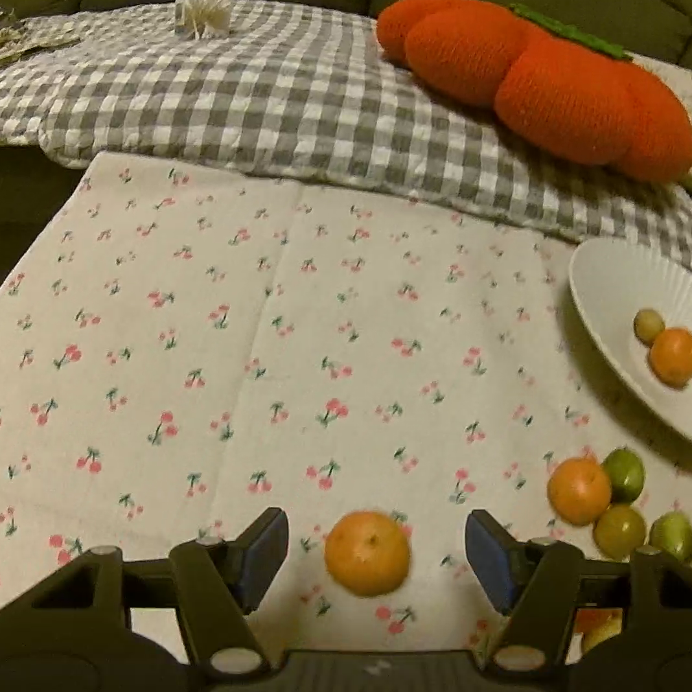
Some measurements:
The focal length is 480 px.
Is the pixel column number of the big orange pumpkin cushion located at 546,79 higher than that of the image's centre column?
=> yes
A graduated filter darkens the photo progressively toward its top edge. Which of the loose orange located at 367,553 or the small green fruit located at 648,324 gets darkened more?
=> the small green fruit
First claim: the small green fruit located at 648,324 is nearer the camera than the loose orange located at 367,553. Second claim: the loose orange located at 367,553 is nearer the camera than the small green fruit located at 648,324. Which is true, the second claim or the first claim?
=> the second claim
Which way would a fan aimed from the small green fruit located at 648,324 at the loose orange located at 367,553 push the air, left or right as seen by the camera?
=> left
If a robot cleared objects in order of distance from the camera, nearest first, would the small green fruit located at 648,324 be cleared before the loose orange located at 367,553?
=> no
Is there more horizontal room between the big orange pumpkin cushion located at 546,79 and the right edge of the photo than between it and the left edge?
=> no
